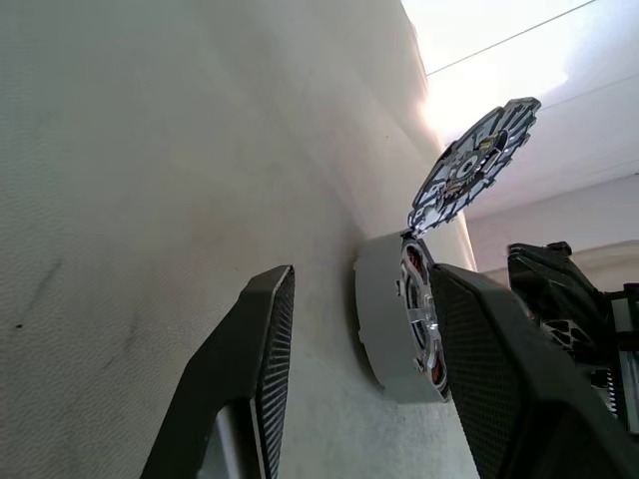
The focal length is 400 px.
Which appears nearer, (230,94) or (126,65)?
(126,65)

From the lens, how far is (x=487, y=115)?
0.19m

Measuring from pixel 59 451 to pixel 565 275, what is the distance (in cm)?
20.7

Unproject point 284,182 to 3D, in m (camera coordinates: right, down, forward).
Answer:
(-0.014, -0.028, 0.176)

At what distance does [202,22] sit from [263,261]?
98 millimetres

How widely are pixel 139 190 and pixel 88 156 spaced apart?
1.5 centimetres

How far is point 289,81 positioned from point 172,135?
0.10 m

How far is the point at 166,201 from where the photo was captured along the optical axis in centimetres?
11.4

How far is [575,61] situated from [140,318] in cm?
122.1

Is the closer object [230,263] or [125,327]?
[125,327]

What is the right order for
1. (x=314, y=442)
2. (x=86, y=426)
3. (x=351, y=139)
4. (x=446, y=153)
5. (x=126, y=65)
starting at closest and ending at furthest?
1. (x=86, y=426)
2. (x=126, y=65)
3. (x=314, y=442)
4. (x=446, y=153)
5. (x=351, y=139)

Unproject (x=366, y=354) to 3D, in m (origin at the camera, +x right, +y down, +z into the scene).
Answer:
(0.026, 0.057, 0.200)

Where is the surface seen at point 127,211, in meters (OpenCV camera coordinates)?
(-0.049, -0.009, 0.102)

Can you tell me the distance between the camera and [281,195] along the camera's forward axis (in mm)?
171

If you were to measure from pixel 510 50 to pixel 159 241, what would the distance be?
1135 millimetres

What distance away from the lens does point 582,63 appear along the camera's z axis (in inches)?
38.27

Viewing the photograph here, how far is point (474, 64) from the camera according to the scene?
1.01 metres

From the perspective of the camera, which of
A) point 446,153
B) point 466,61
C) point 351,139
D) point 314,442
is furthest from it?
point 466,61

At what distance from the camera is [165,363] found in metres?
0.10

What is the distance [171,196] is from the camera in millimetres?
117

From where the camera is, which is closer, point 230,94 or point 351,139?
point 230,94

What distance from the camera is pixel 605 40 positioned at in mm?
920

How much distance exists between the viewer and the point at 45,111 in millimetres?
91
